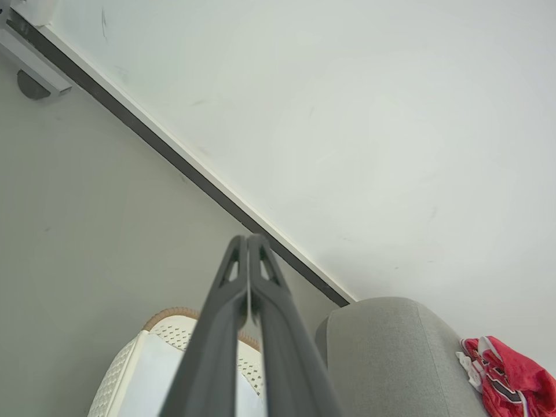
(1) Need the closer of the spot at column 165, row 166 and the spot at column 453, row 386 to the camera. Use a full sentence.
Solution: Between the spot at column 453, row 386 and the spot at column 165, row 166, the nearer to the camera turns out to be the spot at column 453, row 386.
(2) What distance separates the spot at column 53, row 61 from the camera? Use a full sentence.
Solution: The distance between the lens and the spot at column 53, row 61 is 625 millimeters.
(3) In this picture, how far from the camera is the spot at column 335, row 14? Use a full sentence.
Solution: The camera sees the spot at column 335, row 14 at a depth of 572 millimeters.
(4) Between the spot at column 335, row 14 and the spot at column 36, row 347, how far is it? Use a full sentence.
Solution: The Euclidean distance from the spot at column 36, row 347 to the spot at column 335, row 14 measures 768 millimeters.
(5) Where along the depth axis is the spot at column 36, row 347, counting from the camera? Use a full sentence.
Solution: The photo places the spot at column 36, row 347 at a depth of 347 millimeters.
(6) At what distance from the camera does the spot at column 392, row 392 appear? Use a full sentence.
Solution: The camera sees the spot at column 392, row 392 at a depth of 535 millimeters.
